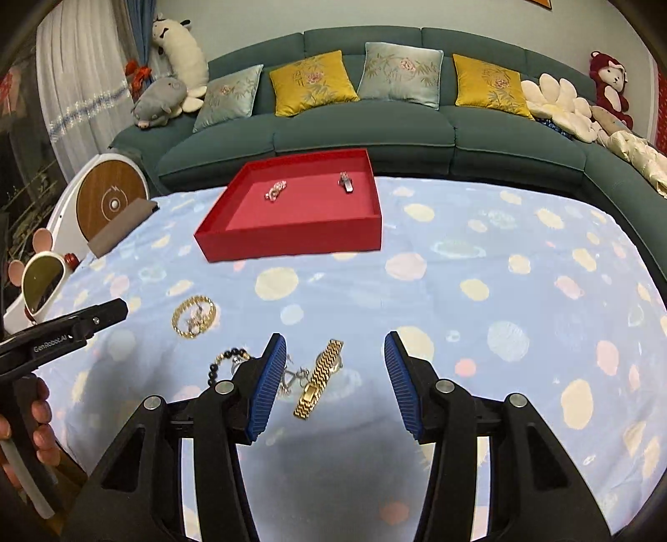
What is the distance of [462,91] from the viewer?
3.052 ft

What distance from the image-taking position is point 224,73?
1229 millimetres

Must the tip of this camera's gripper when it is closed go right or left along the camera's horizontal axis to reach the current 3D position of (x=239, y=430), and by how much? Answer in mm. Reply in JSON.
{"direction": "left", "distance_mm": 28}

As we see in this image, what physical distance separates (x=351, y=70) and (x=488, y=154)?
872 mm

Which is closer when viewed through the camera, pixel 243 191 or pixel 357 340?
pixel 357 340

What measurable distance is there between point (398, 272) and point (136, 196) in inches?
53.33

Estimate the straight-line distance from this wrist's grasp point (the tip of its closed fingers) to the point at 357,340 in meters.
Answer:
0.106

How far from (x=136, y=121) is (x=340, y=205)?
1379mm

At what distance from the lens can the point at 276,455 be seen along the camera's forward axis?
159mm

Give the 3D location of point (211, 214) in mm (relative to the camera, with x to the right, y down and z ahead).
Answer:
(-181, -83, 343)

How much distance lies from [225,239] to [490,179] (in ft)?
3.450

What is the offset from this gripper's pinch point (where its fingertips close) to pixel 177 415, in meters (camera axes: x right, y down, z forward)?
(-0.053, 0.012, -0.066)

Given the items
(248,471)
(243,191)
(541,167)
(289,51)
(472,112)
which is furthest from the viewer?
(289,51)

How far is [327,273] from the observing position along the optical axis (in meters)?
0.293

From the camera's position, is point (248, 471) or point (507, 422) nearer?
point (507, 422)

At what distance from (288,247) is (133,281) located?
28.0cm

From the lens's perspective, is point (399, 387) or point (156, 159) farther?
point (156, 159)

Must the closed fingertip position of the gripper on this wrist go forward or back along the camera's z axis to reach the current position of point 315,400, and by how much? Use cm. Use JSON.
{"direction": "forward", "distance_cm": 6.2}

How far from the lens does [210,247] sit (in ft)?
1.003

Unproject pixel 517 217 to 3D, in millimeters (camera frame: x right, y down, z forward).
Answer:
(295, -84, 329)

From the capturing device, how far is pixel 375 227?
284mm

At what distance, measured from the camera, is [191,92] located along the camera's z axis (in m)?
1.181

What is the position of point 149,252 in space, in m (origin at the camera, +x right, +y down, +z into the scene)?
(-0.336, -0.034, 0.380)

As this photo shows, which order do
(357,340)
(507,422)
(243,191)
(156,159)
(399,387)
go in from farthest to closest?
1. (156,159)
2. (243,191)
3. (357,340)
4. (399,387)
5. (507,422)

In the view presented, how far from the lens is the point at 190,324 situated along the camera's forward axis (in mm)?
260

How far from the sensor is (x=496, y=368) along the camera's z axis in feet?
0.603

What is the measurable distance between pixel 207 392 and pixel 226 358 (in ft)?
0.576
